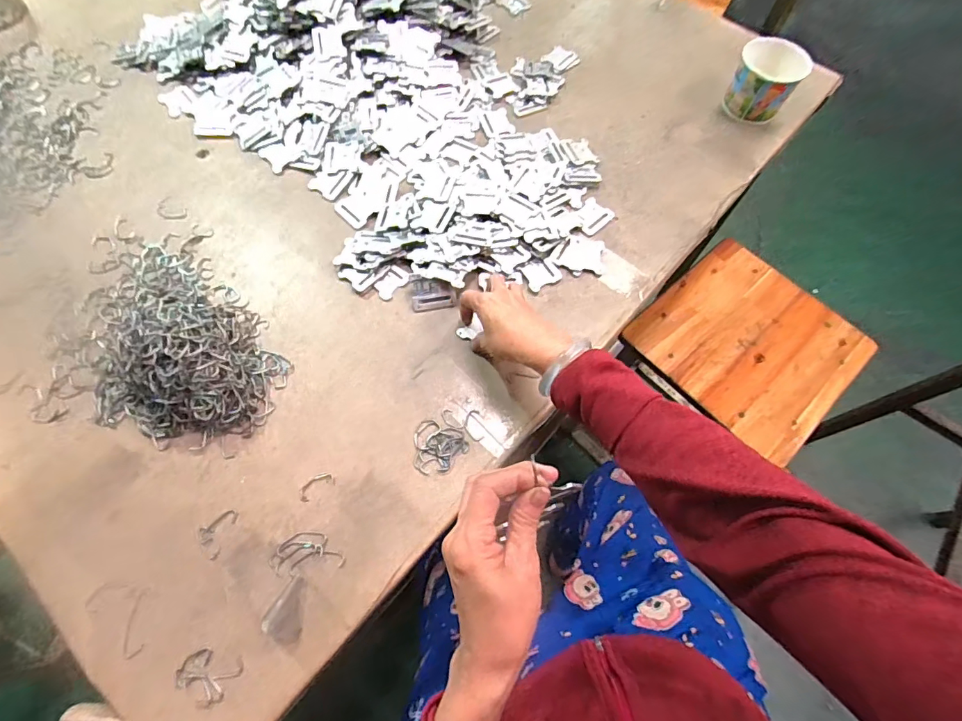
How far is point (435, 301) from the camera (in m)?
0.542
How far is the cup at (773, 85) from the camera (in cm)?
68.0
